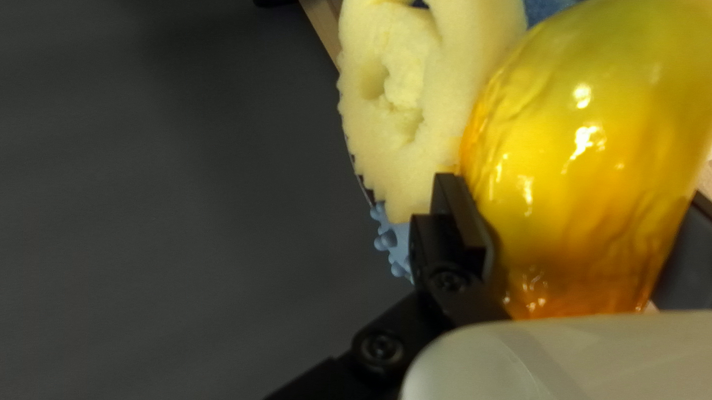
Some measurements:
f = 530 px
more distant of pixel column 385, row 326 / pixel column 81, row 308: pixel column 81, row 308
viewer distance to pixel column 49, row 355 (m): 0.397
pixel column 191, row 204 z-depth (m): 0.480
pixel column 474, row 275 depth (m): 0.113
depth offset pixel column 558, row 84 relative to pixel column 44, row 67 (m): -0.348
